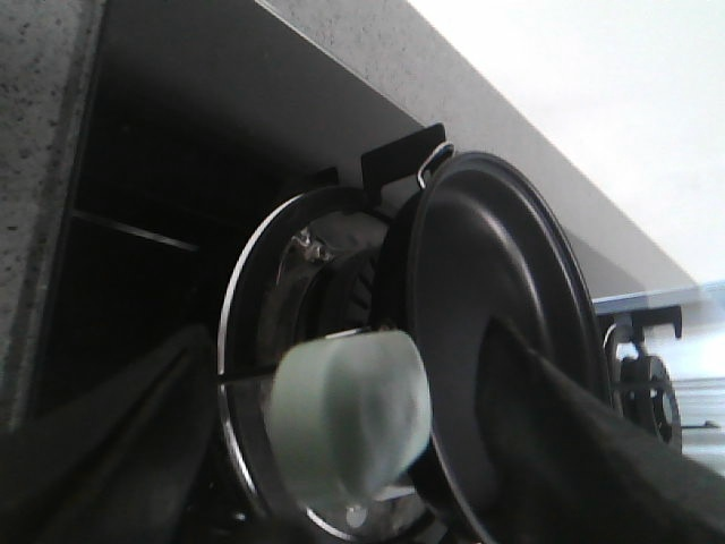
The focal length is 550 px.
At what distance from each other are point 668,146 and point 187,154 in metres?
0.56

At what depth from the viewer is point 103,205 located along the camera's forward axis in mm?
200

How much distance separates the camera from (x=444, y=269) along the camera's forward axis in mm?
249

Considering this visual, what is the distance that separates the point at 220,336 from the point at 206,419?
0.360ft

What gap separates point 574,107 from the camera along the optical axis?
0.54 metres

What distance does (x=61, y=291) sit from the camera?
0.598 ft

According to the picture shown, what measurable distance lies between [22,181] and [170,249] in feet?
0.18

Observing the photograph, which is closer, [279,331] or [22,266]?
[22,266]

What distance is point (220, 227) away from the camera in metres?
0.24

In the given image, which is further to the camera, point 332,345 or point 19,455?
point 332,345

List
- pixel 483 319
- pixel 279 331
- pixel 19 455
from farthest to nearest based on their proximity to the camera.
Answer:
pixel 483 319 → pixel 279 331 → pixel 19 455

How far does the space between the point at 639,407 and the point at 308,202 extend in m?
0.45

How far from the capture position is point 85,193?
19.6cm

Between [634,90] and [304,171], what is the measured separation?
0.37m

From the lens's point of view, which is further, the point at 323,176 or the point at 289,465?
the point at 323,176

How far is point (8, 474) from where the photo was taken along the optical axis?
0.205 feet

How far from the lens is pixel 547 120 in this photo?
564 millimetres

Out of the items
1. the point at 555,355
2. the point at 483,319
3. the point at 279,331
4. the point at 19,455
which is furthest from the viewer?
the point at 555,355

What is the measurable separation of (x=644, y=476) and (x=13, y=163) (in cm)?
19.5

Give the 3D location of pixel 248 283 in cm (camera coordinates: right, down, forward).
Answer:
(-4.7, 1.5, 22.6)

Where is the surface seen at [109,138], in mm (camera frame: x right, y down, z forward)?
(-94, -40, 208)

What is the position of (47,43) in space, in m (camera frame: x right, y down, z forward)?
(-0.113, -0.073, 0.200)

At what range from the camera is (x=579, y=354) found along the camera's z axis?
29.0 cm
